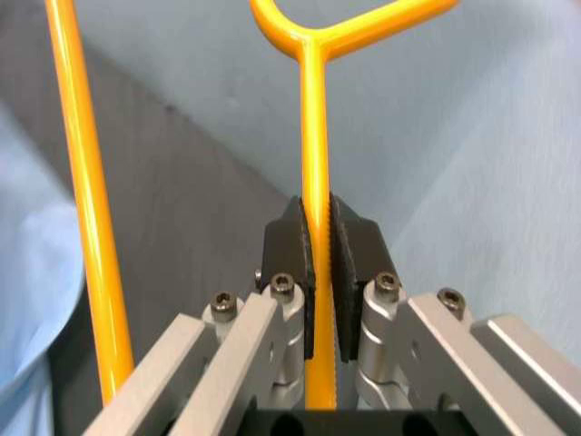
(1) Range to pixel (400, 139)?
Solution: 17 inches
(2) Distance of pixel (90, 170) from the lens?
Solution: 4 inches
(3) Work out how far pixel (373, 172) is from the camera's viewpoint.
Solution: 18 inches
